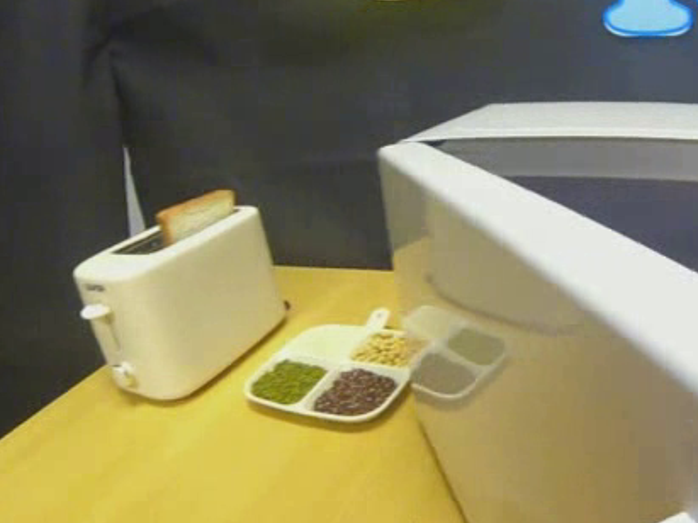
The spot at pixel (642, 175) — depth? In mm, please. About 277 millimeters.
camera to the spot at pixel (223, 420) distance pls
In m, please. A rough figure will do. About 0.51 meters.
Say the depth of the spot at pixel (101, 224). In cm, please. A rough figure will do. About 95 centimeters.
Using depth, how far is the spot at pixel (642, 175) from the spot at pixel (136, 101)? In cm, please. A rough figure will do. About 90 centimeters.
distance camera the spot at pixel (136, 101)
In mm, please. About 928 millimeters.
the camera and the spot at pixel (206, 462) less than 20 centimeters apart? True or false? False.
